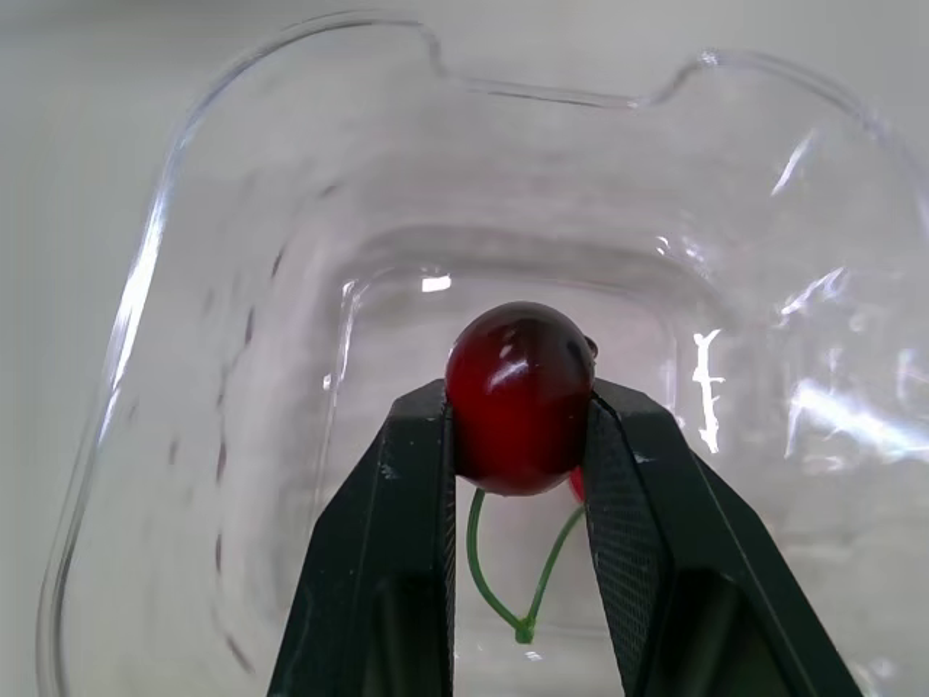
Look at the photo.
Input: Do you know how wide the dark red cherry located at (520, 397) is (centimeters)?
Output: 2.2 centimeters wide.
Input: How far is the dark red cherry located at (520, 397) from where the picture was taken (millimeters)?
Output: About 83 millimeters from the camera.
